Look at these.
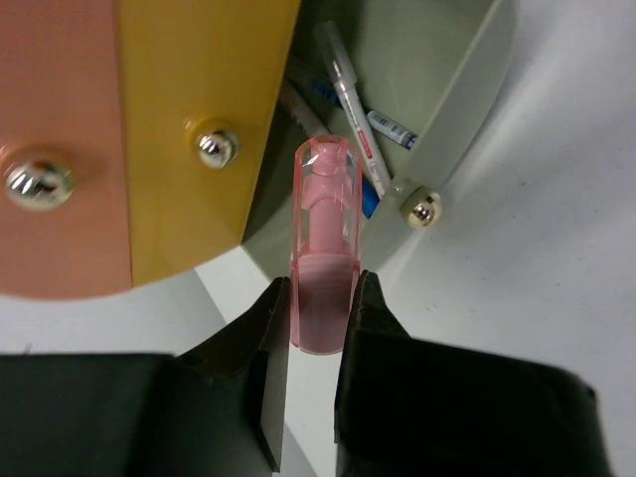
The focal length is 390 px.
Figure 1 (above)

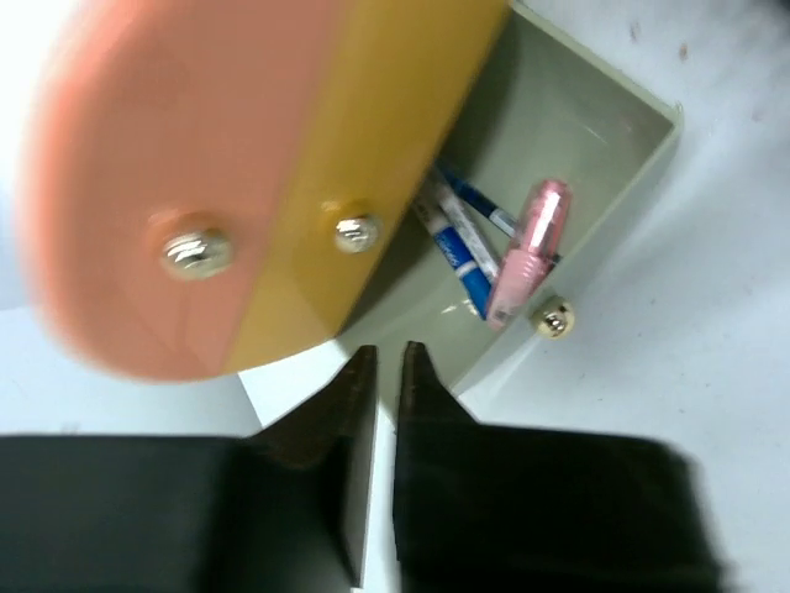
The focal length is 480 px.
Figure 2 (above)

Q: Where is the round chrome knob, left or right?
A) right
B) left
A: B)
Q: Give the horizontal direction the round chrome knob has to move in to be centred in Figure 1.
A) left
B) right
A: A)
